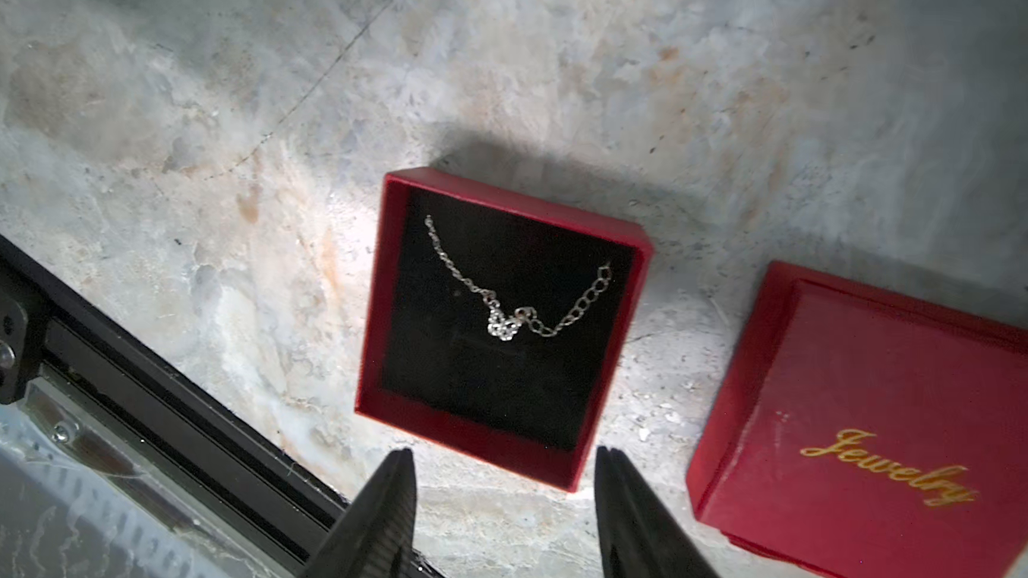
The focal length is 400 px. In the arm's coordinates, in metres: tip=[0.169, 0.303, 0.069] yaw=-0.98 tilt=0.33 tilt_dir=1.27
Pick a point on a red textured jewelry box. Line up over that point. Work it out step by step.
Red textured jewelry box: at (873, 468)
Spot straight below the gripper: (533, 353)
Offset right in the picture ≈ 0.104 m
Offset up in the picture ≈ -0.016 m
Picture right, in the arm's axes = (cos(yaw), sin(yaw)) = (cos(-0.98), sin(-0.98)) = (0.557, -0.830)
Picture up, in the arm's axes = (-sin(yaw), cos(yaw)) = (0.830, 0.557)
Move = offset right × picture right + offset up × picture up = 0.104 × (0.557, -0.830) + (-0.016) × (0.830, 0.557) = (0.045, -0.095) m
Target = tip + move = (0.169, 0.303) + (0.045, -0.095) = (0.214, 0.208) m
Length of the move = √(0.045² + (-0.095)²) = 0.105 m
Lined up already (within 0.02 m)? 0.105 ≥ 0.02, so no
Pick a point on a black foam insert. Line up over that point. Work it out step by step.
Black foam insert: at (520, 384)
Spot straight below the gripper: (533, 353)
Offset right in the picture ≈ -0.005 m
Offset up in the picture ≈ -0.013 m
Picture right, in the arm's axes = (cos(yaw), sin(yaw)) = (cos(-0.98), sin(-0.98)) = (0.557, -0.830)
Picture up, in the arm's axes = (-sin(yaw), cos(yaw)) = (0.830, 0.557)
Move = offset right × picture right + offset up × picture up = -0.005 × (0.557, -0.830) + (-0.013) × (0.830, 0.557) = (-0.014, -0.003) m
Target = tip + move = (0.169, 0.303) + (-0.014, -0.003) = (0.155, 0.300) m
Length of the move = √((-0.014)² + (-0.003)²) = 0.014 m
Lined up already (within 0.02 m)? 0.014 < 0.02, so yes
